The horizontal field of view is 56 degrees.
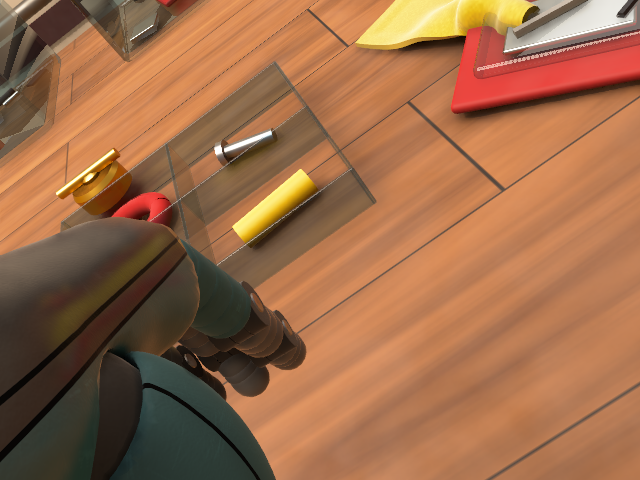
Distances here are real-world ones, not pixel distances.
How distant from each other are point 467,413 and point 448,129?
196 mm

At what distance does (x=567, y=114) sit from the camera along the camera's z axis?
0.344 m

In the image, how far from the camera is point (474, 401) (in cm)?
26.5

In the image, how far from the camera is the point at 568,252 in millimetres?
287

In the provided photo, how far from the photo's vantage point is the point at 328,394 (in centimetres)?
30.9

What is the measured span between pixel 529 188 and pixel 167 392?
0.278 metres

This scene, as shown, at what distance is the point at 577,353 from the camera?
0.255 meters

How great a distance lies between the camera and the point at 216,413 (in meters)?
0.092

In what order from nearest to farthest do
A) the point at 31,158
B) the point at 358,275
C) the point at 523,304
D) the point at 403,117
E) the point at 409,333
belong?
the point at 523,304 → the point at 409,333 → the point at 358,275 → the point at 403,117 → the point at 31,158

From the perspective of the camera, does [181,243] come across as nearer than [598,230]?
Yes

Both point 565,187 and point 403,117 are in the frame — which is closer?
point 565,187

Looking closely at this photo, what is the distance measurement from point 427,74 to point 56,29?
1.209 metres

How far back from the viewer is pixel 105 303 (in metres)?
0.093

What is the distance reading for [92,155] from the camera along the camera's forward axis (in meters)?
0.697

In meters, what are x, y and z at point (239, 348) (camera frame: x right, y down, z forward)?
(-0.025, 0.033, 0.185)

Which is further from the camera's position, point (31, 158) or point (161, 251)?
point (31, 158)

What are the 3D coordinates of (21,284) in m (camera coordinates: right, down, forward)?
(-0.040, 0.006, 0.081)

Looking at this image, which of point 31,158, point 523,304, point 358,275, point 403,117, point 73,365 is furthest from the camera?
point 31,158

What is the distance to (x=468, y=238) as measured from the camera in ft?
1.067

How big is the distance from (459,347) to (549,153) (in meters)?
0.125

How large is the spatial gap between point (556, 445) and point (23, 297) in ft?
0.716

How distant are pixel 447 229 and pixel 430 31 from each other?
186 mm

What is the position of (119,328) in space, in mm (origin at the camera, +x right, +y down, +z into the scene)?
(-31, 14, 93)
